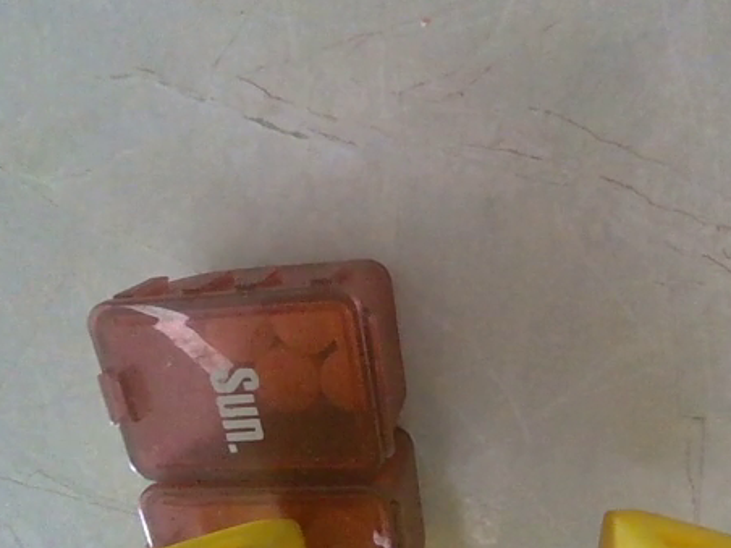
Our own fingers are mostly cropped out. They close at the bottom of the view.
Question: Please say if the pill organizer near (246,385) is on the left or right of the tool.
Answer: left

